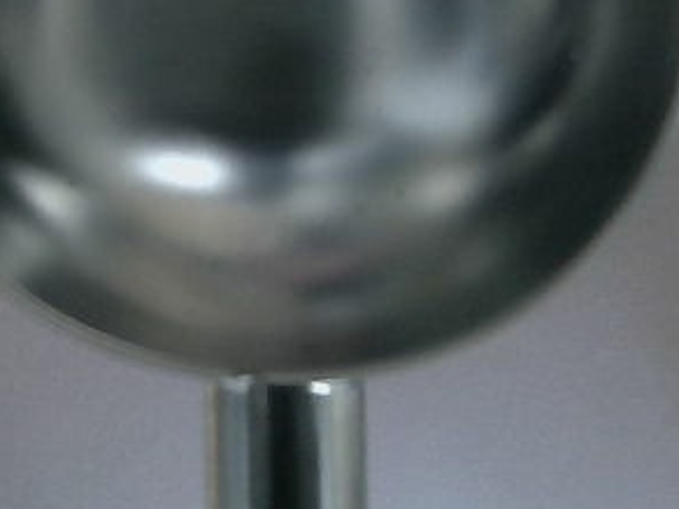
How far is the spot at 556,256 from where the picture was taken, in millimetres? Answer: 149 millimetres
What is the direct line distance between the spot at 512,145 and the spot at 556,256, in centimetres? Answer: 2.0 centimetres
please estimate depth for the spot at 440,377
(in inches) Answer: 16.8 inches
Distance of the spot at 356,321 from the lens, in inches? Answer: 5.0 inches
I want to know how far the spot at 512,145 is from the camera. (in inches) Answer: 5.4 inches
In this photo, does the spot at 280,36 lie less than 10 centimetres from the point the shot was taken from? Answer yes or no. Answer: no
